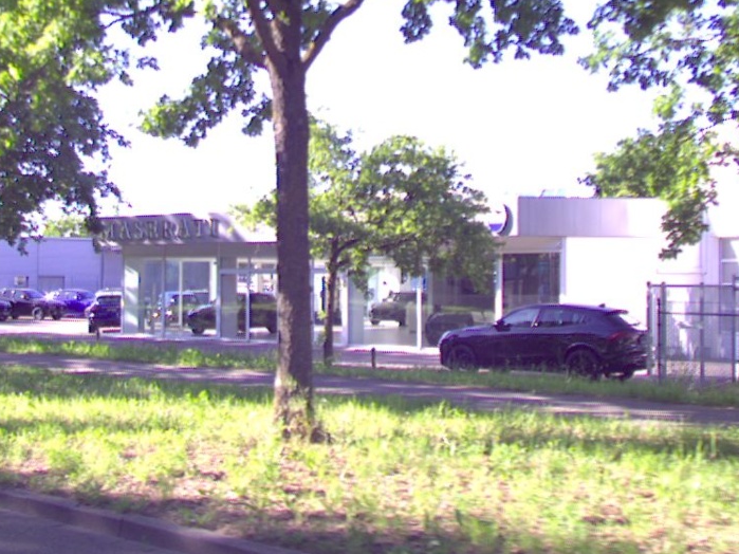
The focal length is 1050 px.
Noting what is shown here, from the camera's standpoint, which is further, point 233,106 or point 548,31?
point 548,31

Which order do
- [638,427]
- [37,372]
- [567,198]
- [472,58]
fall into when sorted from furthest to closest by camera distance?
[567,198] > [37,372] > [472,58] > [638,427]

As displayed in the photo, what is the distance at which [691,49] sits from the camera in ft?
49.1

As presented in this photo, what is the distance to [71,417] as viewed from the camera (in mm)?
11032

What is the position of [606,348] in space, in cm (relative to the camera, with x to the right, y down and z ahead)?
(476, 140, 2187)

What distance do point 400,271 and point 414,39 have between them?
7.22 m

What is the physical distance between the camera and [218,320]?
3785cm

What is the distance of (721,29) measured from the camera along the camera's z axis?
14.8m

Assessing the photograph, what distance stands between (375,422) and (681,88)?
305 inches

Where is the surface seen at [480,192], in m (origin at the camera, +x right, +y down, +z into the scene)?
(2.01, -1.49, 19.52)

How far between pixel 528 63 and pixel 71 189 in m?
15.2

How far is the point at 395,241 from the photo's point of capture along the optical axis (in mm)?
18024

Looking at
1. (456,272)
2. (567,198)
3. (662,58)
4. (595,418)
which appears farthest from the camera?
(567,198)

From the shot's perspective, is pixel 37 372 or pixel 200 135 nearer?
pixel 200 135

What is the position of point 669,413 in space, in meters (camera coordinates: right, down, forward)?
(3.24, 1.44, 11.80)

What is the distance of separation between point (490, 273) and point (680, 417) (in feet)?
20.6

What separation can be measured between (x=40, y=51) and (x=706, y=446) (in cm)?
681

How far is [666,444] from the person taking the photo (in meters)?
9.43

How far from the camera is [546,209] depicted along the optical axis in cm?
3061

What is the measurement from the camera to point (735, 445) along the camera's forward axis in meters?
8.97

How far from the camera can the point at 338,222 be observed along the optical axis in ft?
59.3

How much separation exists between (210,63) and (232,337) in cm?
2691

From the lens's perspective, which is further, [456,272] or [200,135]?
[456,272]
